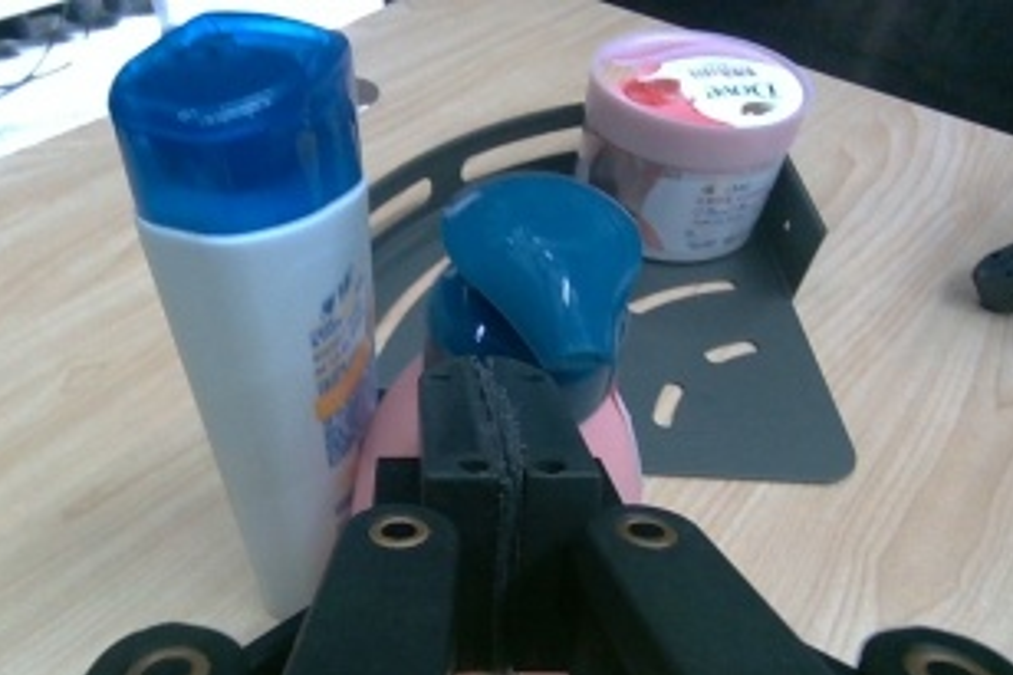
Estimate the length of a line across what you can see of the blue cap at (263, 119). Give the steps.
Real size ≈ 4.0 cm
Opposite edges: (115, 132), (354, 112)
Size in the image = √((354 − 115)² + (132 − 112)²) = 240 px
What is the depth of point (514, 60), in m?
0.495
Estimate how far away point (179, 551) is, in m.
0.240
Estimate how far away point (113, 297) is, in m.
0.327
